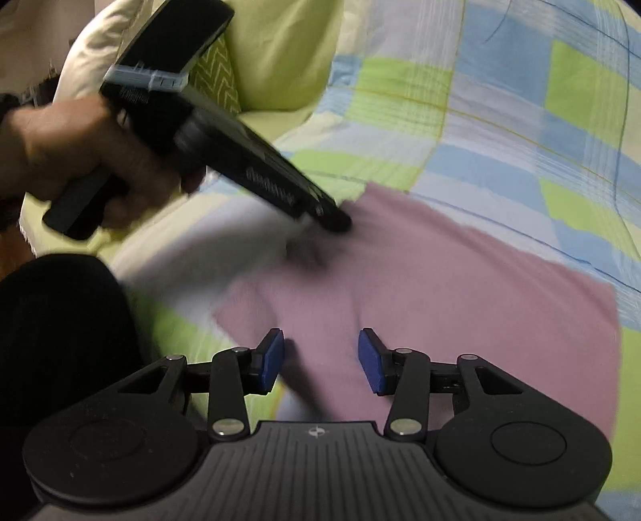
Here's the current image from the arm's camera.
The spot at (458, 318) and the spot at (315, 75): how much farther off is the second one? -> 0.402 m farther.
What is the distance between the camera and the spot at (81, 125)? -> About 0.110 m from the camera.
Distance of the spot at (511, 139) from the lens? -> Approximately 0.416 m.
